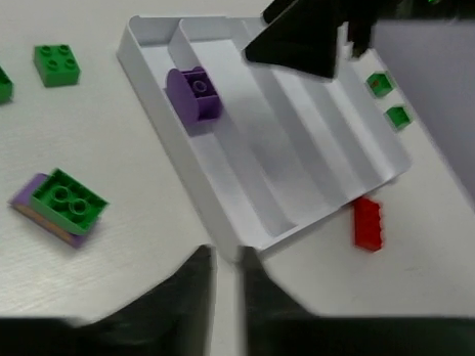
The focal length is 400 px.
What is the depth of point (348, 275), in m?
0.467
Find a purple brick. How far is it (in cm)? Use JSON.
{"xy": [18, 203], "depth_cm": 30.7}
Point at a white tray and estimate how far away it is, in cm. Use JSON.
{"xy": [299, 144], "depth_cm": 49.4}
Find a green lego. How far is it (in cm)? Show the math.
Pixel: (55, 62)
Edge pixels: (36, 65), (78, 65)
Size in the image = 78 - 36 = 42 px
True size ≈ 3.7 cm
Depth = focal length × true size / size in the image = 400 × 3.7 / 42 = 35.2 cm
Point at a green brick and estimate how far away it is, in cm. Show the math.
Pixel: (61, 199)
Edge pixels: (41, 185), (93, 222)
Size in the image = √((93 - 41)² + (222 - 185)²) = 64 px
True size ≈ 4.6 cm
Depth = focal length × true size / size in the image = 400 × 4.6 / 64 = 28.7 cm
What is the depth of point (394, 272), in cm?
50.8
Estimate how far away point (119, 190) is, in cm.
36.9
